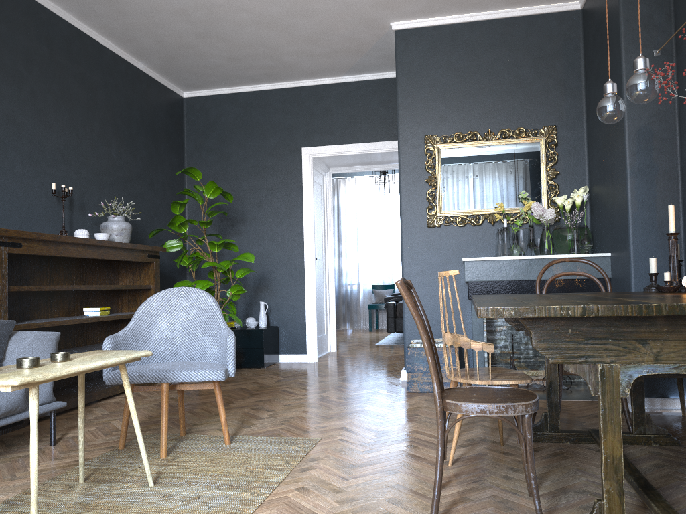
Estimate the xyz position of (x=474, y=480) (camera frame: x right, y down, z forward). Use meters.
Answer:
(0.53, 0.86, 2.37)

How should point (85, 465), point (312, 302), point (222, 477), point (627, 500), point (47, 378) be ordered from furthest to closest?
point (312, 302) → point (85, 465) → point (222, 477) → point (627, 500) → point (47, 378)

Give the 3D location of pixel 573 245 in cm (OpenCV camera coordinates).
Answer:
(167, -15, 431)

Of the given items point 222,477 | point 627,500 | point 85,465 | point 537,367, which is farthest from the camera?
point 537,367

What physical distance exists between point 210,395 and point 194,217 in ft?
8.91

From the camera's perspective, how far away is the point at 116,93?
534cm

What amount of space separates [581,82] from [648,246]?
177 centimetres

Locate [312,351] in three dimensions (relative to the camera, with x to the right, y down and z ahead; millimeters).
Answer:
(-320, 895, 6233)

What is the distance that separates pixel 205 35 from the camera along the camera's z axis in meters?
5.16

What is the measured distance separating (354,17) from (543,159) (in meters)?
1.93

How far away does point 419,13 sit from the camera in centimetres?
485

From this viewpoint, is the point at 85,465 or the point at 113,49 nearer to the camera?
the point at 85,465

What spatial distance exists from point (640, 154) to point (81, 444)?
340cm

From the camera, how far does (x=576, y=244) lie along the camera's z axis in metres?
4.29

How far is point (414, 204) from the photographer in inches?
195

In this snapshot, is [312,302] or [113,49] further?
[312,302]

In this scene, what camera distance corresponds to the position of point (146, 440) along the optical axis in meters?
3.13

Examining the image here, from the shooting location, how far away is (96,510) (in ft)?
7.05

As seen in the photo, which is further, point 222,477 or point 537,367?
point 537,367

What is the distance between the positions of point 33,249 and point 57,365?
1933 millimetres

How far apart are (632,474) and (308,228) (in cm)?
447

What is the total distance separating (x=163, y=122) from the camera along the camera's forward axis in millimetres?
6185

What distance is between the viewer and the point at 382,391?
14.4 feet
